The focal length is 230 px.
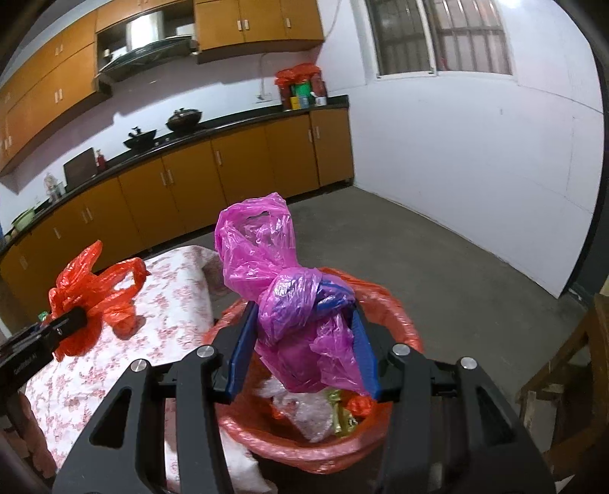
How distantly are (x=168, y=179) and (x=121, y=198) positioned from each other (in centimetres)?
40.6

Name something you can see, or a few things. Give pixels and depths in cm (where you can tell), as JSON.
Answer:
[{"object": "orange-lined trash bin", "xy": [399, 322], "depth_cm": 28.4}, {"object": "pink plastic bag", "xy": [281, 281], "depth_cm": 11.1}, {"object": "wooden chair", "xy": [563, 384]}]

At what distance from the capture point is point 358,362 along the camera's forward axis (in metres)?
0.087

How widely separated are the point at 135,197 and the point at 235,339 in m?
1.819

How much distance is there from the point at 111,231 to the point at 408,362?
2.024 meters

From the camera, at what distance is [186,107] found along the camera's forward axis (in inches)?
65.60

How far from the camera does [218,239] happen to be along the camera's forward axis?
14.3 centimetres

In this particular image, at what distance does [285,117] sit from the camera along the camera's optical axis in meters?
1.610

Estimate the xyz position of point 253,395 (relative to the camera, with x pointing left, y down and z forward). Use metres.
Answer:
(0.080, 0.236, 0.313)

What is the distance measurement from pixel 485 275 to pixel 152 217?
217.6 cm

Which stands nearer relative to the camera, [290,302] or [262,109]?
[290,302]

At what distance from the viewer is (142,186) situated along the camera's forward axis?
1.371 meters

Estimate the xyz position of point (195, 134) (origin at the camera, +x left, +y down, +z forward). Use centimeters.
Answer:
(76.7, -79.7, 140.1)

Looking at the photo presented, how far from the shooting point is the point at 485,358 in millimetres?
585

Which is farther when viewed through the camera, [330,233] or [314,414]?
[330,233]

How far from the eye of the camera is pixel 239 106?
187.0 cm

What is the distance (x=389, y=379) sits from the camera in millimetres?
64

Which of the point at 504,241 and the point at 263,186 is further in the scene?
the point at 263,186
